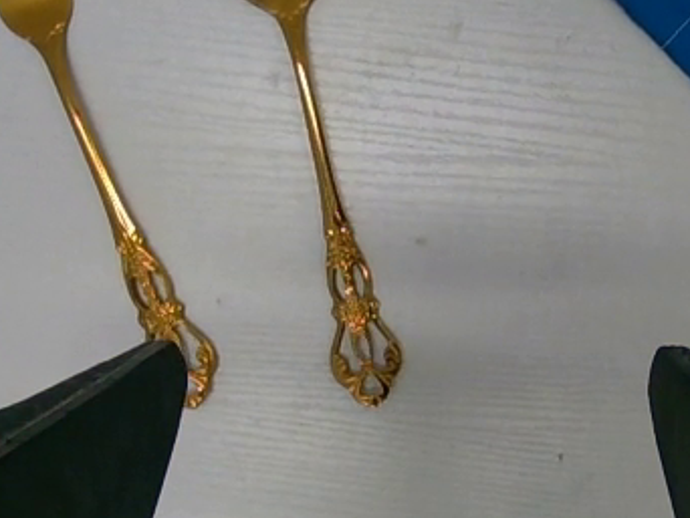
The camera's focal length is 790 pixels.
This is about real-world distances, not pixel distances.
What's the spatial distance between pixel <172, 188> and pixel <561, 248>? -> around 13.8 centimetres
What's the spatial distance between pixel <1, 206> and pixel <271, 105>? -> around 10.3 centimetres
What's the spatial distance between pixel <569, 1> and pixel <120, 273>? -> around 18.4 centimetres
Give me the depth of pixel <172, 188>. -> around 28.7 centimetres
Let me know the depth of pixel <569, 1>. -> around 26.2 centimetres
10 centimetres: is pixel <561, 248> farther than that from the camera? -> yes
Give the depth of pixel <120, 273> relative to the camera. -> around 29.2 centimetres
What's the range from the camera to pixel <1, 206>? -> around 29.6 centimetres
